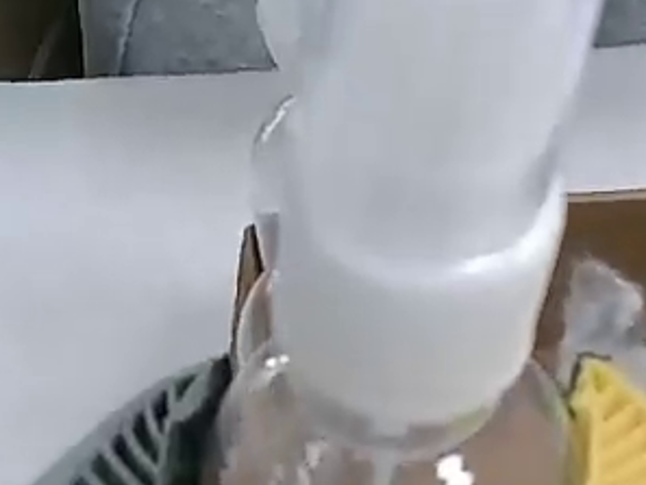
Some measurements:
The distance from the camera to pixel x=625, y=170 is 365 mm.
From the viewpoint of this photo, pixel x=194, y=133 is 401 mm away.
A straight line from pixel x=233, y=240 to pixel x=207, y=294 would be 30 mm long.
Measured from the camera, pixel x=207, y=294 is 319 mm away.
